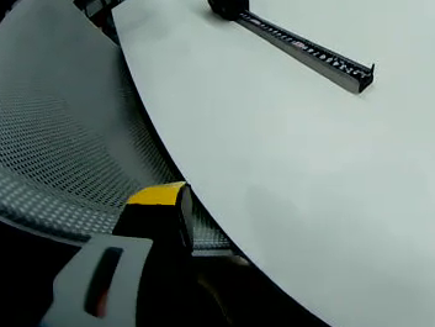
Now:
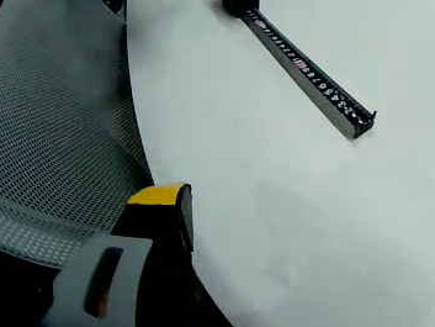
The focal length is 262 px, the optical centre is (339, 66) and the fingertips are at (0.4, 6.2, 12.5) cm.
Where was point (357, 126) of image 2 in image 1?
[361, 80]
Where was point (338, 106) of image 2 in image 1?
[340, 69]
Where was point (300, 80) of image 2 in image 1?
[300, 57]
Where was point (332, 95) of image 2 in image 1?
[332, 62]
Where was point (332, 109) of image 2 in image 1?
[334, 72]
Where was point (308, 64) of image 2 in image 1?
[306, 43]
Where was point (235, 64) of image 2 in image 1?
[235, 58]
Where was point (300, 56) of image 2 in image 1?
[296, 38]
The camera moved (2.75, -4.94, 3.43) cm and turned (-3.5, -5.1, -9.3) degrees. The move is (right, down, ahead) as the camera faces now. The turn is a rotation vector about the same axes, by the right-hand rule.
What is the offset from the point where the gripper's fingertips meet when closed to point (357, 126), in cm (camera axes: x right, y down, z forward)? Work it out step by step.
Same point in image 1: (361, 80)
Lens distortion: small
Corrected for the turn = (361, 80) rotated by (3.5, 5.1, 9.3) degrees = (383, 69)
Shift in y = 69 - 126 = -57 px
Pixels from centre = 69 - 66 = 3 px
Depth = (focal length * move down - pixels from centre * move ahead) / shift = (262 * (-4.94) - 3 * 3.43) / (-57) = (-1294.28 - 10.29) / (-57) = -1304.57 / (-57) = 22.9 cm
Right of the camera = (x - centre x) * depth / focal length = (357 - 339) * 22.9 / 262 = 1.6 cm
Down from the camera = (y - centre y) * depth / focal length = (126 - 66) * 22.9 / 262 = 5.2 cm
Offset = (right, down, depth) - fingertips = (1.6, 5.2, 22.9) - (0.4, 6.2, 12.5) = (1.2, -1.0, 10.4) cm
Would the fingertips close on that exact spot? no
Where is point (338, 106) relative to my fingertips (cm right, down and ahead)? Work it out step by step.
Same point in image 1: (340, 69)
Lens distortion: small
Corrected for the turn = (340, 69) rotated by (3.5, 5.1, 9.3) degrees = (364, 55)
Shift in y = 55 - 106 = -51 px
Pixels from centre = 55 - 66 = -11 px
Depth = (focal length * move down - pixels from centre * move ahead) / shift = (262 * (-4.94) - (-11) * 3.43) / (-51) = (-1294.28 - (-37.73)) / (-51) = -1256.55 / (-51) = 24.6 cm
Right of the camera = (x - centre x) * depth / focal length = (338 - 339) * 24.6 / 262 = -0.1 cm
Down from the camera = (y - centre y) * depth / focal length = (106 - 66) * 24.6 / 262 = 3.8 cm
Offset = (right, down, depth) - fingertips = (-0.1, 3.8, 24.6) - (0.4, 6.2, 12.5) = (-0.5, -2.4, 12.1) cm
Would the fingertips close on that exact spot? no
